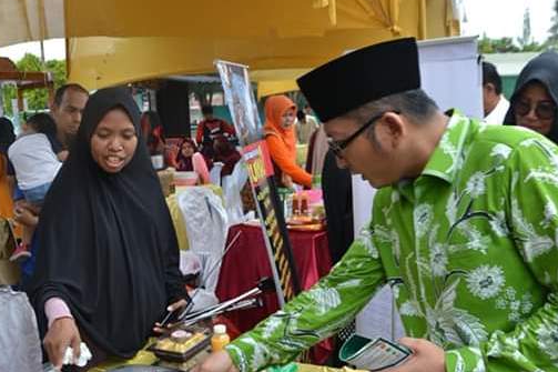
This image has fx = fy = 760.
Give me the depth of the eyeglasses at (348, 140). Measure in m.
1.445
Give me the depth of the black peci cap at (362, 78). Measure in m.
1.408
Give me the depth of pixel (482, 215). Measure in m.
1.380
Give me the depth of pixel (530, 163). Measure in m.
1.344
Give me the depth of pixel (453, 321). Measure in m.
1.434
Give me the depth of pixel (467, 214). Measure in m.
1.392
